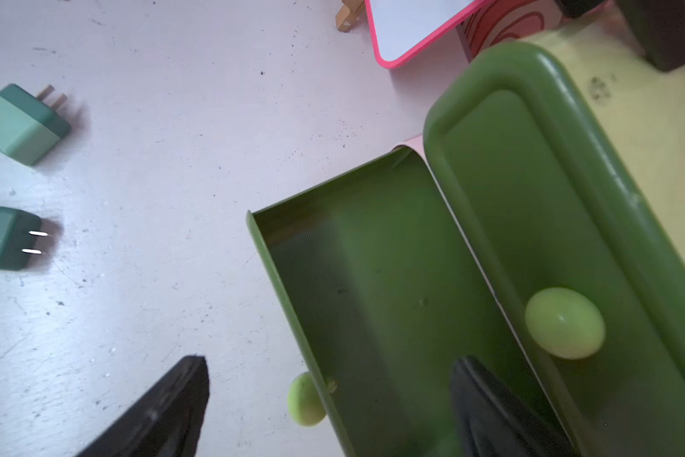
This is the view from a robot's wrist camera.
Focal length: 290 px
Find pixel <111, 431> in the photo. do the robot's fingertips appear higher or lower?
higher
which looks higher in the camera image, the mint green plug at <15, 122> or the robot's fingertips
the mint green plug at <15, 122>
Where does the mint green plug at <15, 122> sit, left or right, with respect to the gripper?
left
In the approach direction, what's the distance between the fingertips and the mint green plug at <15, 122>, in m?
0.160
